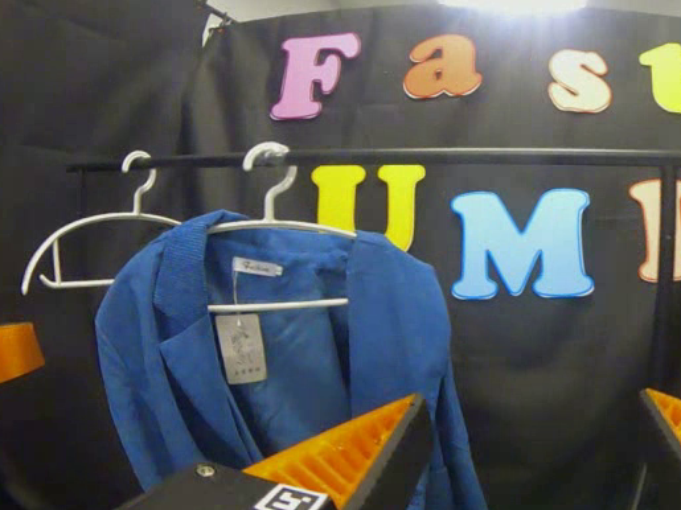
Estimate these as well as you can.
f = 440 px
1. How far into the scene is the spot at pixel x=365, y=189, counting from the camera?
115.5 cm
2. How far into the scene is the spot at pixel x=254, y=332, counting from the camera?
46.4 cm
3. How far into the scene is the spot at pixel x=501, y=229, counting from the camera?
98.9 cm
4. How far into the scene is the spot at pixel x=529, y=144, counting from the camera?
98.1 cm
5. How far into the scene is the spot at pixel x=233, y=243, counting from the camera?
46.2 cm
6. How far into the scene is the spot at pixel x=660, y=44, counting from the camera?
81.6 cm
